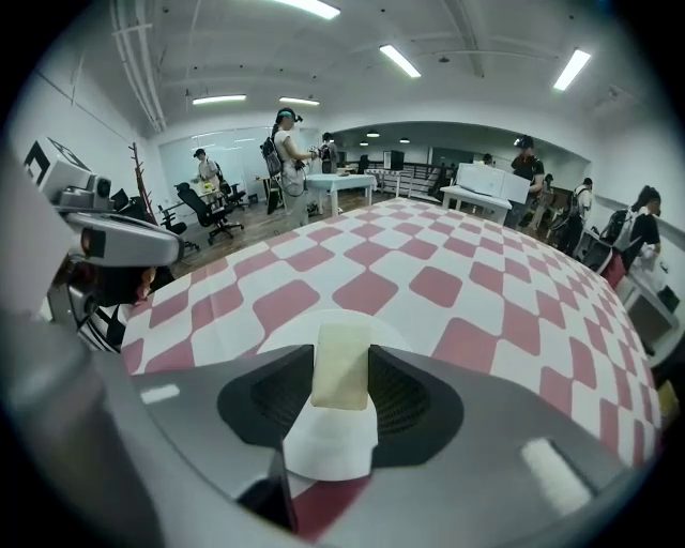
depth from camera for the spot at pixel (380, 290) -> 22.2 centimetres
How far is the spot at pixel (371, 145) located from the spot at pixel (243, 143)? -> 435.3 centimetres
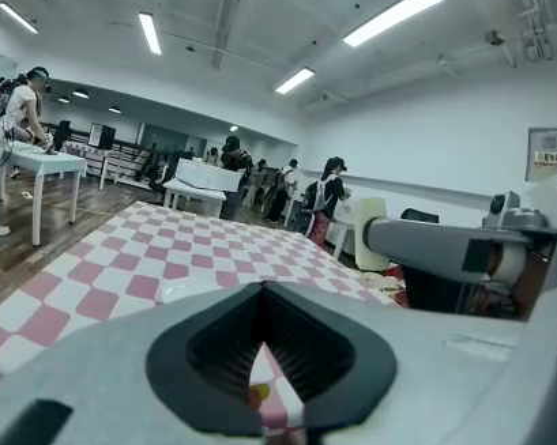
depth from camera for the spot at pixel (200, 76) -> 377.3 centimetres
How far is the spot at pixel (413, 105) located from the spot at pixel (96, 200)? -> 514.6 centimetres
